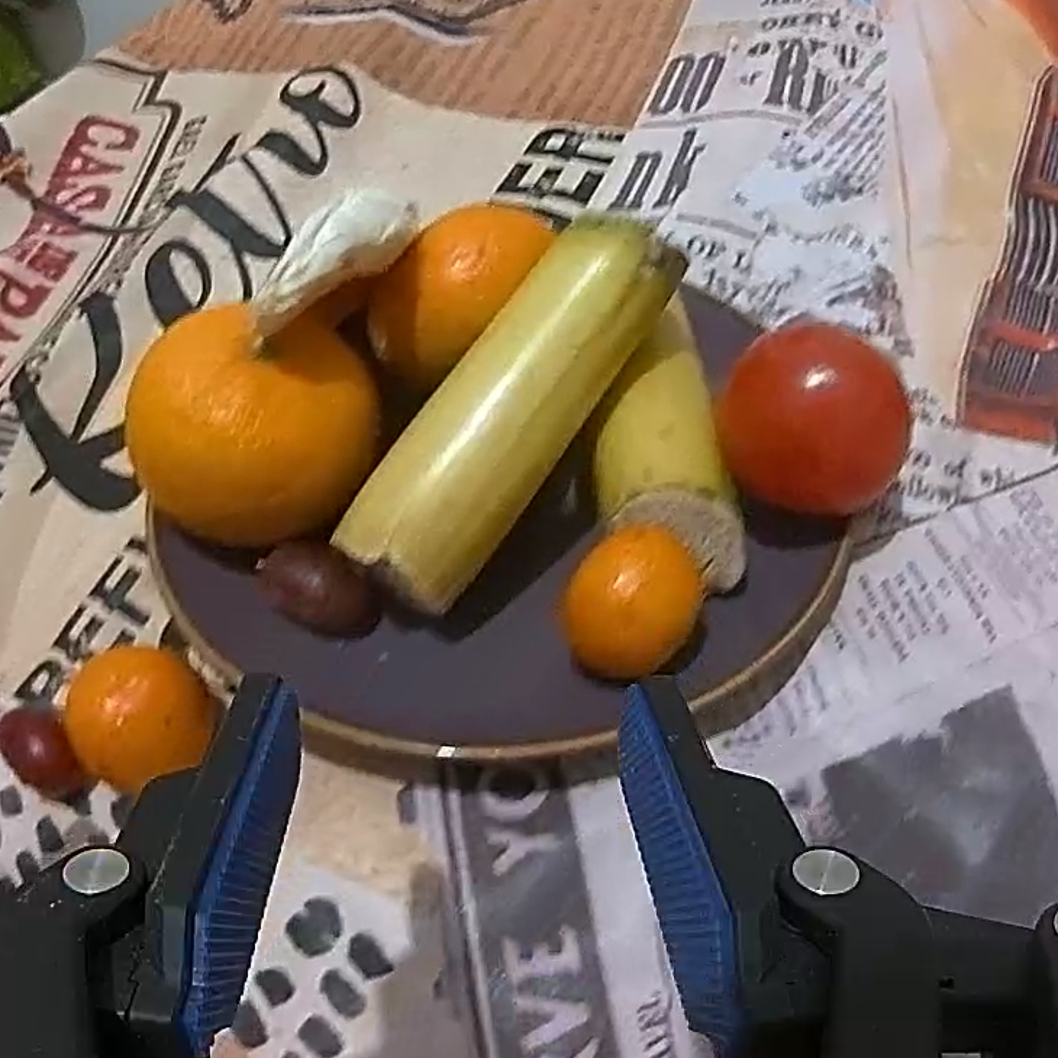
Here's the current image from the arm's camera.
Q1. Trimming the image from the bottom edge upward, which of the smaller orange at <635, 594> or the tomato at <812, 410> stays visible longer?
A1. The tomato

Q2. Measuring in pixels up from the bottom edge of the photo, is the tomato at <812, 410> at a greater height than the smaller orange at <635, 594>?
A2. Yes

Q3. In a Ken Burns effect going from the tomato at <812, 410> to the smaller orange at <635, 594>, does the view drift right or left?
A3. Left

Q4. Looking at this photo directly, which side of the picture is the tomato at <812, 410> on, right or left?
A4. Right

